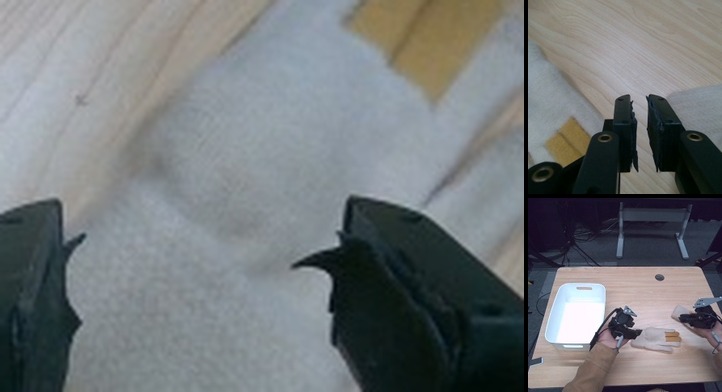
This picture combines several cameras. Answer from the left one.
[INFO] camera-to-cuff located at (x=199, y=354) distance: 0.18 meters.
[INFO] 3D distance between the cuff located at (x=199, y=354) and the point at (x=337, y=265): 0.07 meters.
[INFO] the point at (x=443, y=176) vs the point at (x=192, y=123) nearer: The point at (x=192, y=123).
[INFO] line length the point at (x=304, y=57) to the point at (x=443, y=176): 0.06 meters.
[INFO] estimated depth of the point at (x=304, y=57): 0.21 meters.
